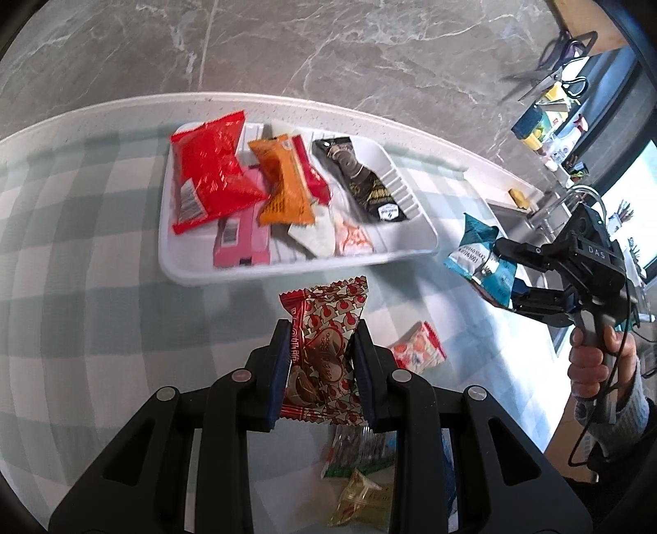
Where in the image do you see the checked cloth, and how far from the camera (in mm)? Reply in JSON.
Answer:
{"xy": [103, 288], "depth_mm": 147}

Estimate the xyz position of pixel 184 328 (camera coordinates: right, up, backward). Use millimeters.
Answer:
(-100, -48, -163)

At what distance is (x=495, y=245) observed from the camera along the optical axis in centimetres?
17.2

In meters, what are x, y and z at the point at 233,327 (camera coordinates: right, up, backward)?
(-0.065, -0.048, -0.177)

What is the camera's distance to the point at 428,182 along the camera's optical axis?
0.399 meters

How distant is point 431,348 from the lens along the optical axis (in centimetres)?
21.4

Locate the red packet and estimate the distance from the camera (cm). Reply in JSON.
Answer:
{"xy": [324, 349], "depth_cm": 11.0}

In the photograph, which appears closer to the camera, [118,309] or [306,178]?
[118,309]

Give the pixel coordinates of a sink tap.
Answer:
(562, 201)

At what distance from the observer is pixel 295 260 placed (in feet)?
0.733

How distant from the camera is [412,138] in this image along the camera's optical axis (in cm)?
37.1

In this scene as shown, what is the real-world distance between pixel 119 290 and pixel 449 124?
1.732 ft

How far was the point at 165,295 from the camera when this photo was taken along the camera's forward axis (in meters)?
0.168

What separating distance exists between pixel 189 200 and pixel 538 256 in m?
0.279

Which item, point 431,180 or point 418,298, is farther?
point 431,180

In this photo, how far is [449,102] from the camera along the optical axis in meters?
0.323

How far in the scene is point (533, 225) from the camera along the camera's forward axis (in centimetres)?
70.0

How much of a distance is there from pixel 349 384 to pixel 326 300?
1.63 inches

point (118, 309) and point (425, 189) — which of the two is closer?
point (118, 309)

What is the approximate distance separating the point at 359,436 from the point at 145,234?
238 mm
